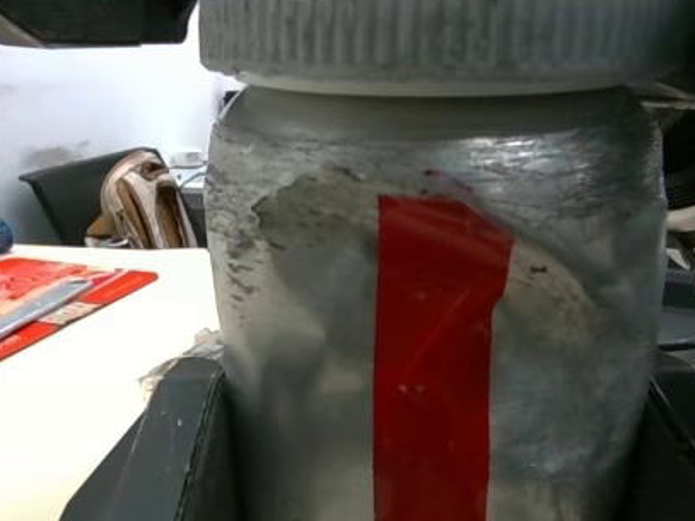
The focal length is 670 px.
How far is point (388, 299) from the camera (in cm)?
6.2
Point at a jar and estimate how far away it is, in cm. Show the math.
Location: (429, 456)
Edge pixels: (222, 332), (656, 332)
Size in pixels = 656 - 222 = 434 px
True size ≈ 4.5 cm
Distance = focal length · true size / size in pixels = 670 · 4.5 / 434 = 6.9 cm
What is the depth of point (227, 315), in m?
0.07
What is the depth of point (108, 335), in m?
0.57
